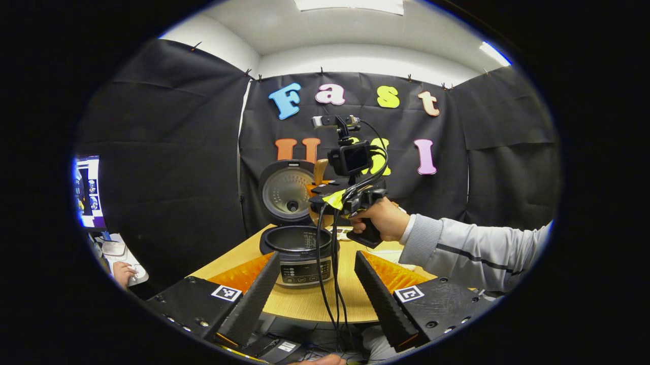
A straight line from the spot at (297, 114) to the rice cooker seen at (296, 253) would be 100.9 cm long.
Measured from the camera, the rice cooker seen at (296, 253) is 34.9 cm away.
The spot at (300, 123) has a depth from the camera of 103.1 cm.
